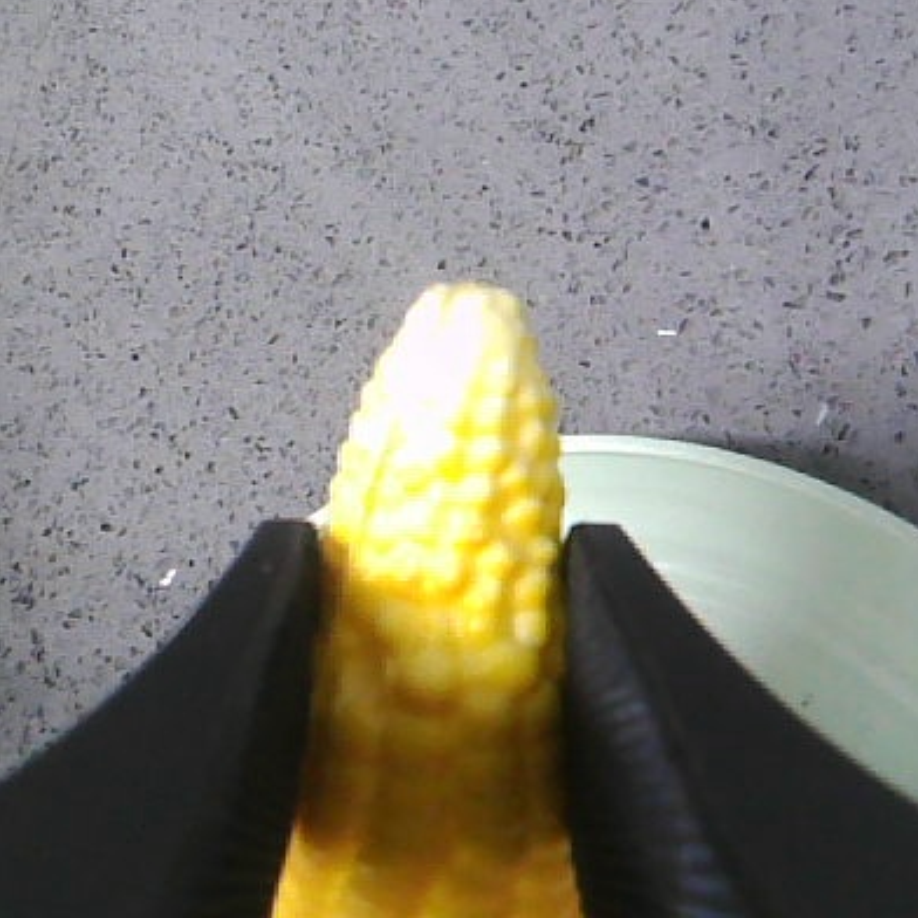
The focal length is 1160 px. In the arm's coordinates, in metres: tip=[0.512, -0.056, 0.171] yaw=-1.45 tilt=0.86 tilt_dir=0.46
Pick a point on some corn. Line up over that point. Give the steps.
Corn: pixel (432, 799)
Going straight down, the gripper lands at: (445, 614)
Offset right in the picture ≈ 0.002 m
Offset up in the picture ≈ -0.018 m
Picture right, in the arm's axes = (cos(yaw), sin(yaw)) = (cos(-1.45), sin(-1.45)) = (0.121, -0.993)
Picture up, in the arm's axes = (-sin(yaw), cos(yaw)) = (0.993, 0.121)
Move = offset right × picture right + offset up × picture up = 0.002 × (0.121, -0.993) + (-0.018) × (0.993, 0.121) = (-0.018, -0.004) m
Target = tip + move = (0.512, -0.056) + (-0.018, -0.004) = (0.494, -0.060) m
Distance to move = √((-0.018)² + (-0.004)²) = 0.018 m
Lined up before moving (within 0.02 m)? 0.018 < 0.02, so yes
